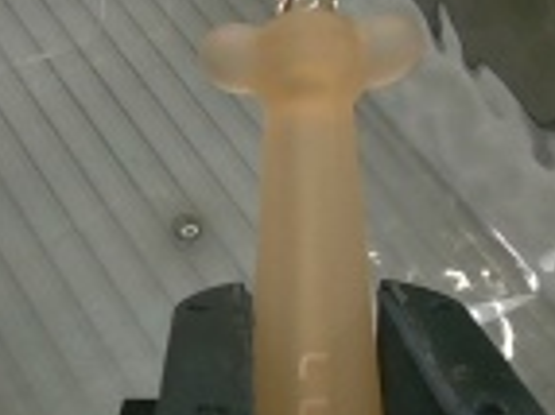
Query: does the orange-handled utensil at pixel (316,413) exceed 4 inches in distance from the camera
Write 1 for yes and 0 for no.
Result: 0
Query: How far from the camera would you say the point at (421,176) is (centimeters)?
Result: 24.5 centimeters
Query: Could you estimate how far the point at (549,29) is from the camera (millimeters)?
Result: 195 millimeters
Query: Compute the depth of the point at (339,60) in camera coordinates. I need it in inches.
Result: 3.4 inches
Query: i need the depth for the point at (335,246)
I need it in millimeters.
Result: 85 millimeters
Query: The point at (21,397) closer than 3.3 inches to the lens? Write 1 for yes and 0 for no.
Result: 0
